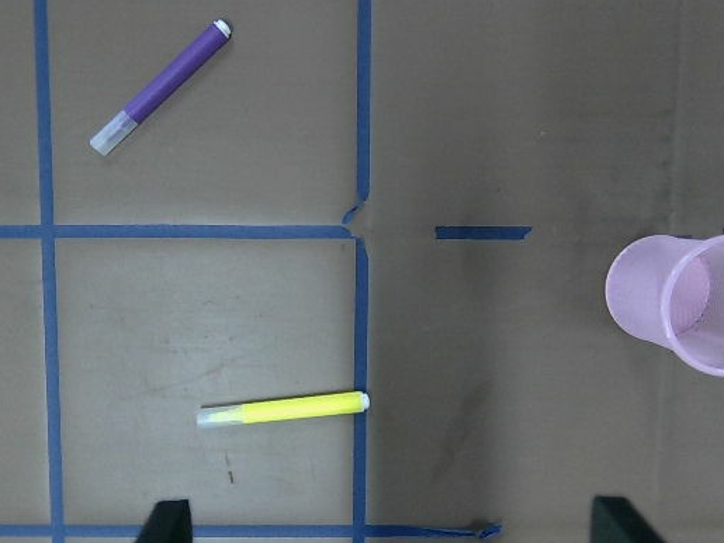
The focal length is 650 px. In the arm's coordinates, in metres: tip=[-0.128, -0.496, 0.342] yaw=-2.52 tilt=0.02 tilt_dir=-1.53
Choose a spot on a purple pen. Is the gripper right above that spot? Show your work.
Purple pen: at (159, 89)
Where the gripper would land: (355, 305)
Gap right in the image ~ -0.144 m
Gap up in the image ~ 0.163 m
Image right, in the arm's axes = (cos(yaw), sin(yaw)) = (cos(-2.52), sin(-2.52)) = (-0.813, -0.582)
Image up, in the arm's axes = (-sin(yaw), cos(yaw)) = (0.582, -0.813)
Move = gap right * image right + gap up * image up = -0.144 * (-0.813, -0.582) + 0.163 * (0.582, -0.813) = (0.212, -0.049) m
Goal = tip + move = (-0.128, -0.496) + (0.212, -0.049) = (0.084, -0.545) m
Length of the move = sqrt(0.212**2 + (-0.049)**2) = 0.218 m
Lined up (within 0.02 m)? 0.218 >= 0.02, so no
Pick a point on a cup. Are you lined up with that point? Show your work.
Cup: at (697, 303)
Where the gripper would land: (355, 305)
Gap right in the image ~ 0.264 m
Gap up in the image ~ 0.000 m
Image right, in the arm's axes = (cos(yaw), sin(yaw)) = (cos(-2.52), sin(-2.52)) = (-0.813, -0.582)
Image up, in the arm's axes = (-sin(yaw), cos(yaw)) = (0.582, -0.813)
Move = gap right * image right + gap up * image up = 0.264 * (-0.813, -0.582) + 0.000 * (0.582, -0.813) = (-0.215, -0.154) m
Goal = tip + move = (-0.128, -0.496) + (-0.215, -0.154) = (-0.343, -0.650) m
Length of the move = sqrt((-0.215)**2 + (-0.154)**2) = 0.264 m
Lined up (within 0.02 m)? 0.264 >= 0.02, so no
